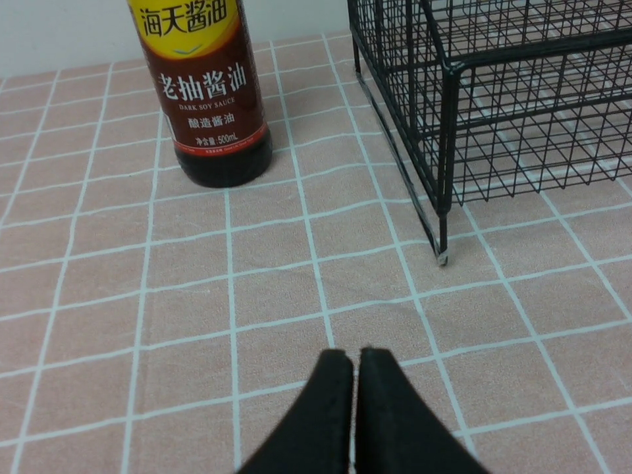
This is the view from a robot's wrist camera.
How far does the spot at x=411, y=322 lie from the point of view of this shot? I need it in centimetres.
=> 30 centimetres
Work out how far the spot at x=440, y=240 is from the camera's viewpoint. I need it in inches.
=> 12 inches
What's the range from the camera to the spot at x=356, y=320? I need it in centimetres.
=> 30 centimetres
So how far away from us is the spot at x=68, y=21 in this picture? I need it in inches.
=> 21 inches
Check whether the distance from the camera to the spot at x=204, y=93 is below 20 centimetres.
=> no
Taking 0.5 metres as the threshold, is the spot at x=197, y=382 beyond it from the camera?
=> no
